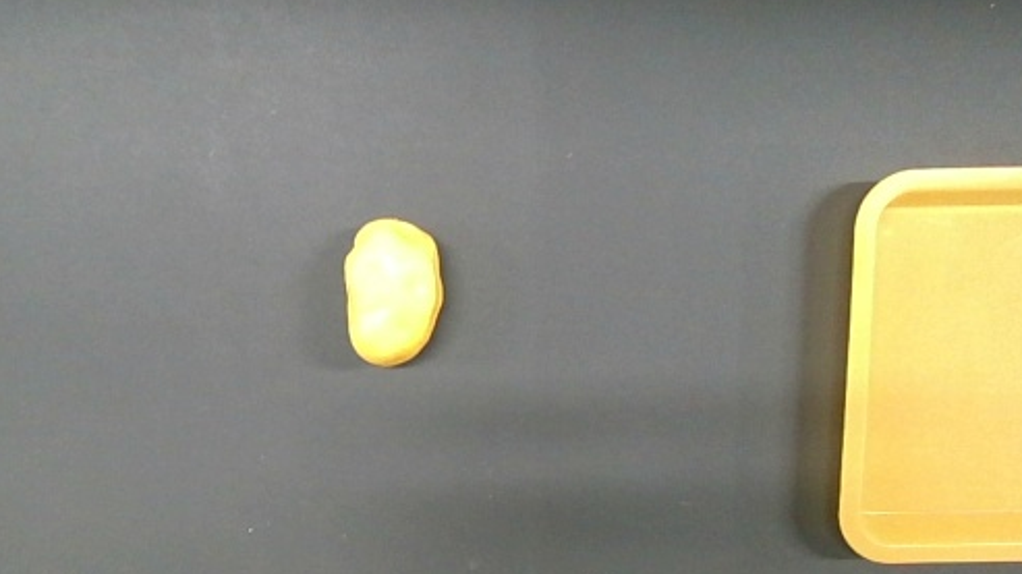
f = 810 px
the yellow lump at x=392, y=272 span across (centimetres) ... 5.7
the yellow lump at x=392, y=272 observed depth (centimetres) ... 49.7
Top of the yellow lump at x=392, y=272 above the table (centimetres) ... 4.8
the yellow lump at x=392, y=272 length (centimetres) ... 9.0
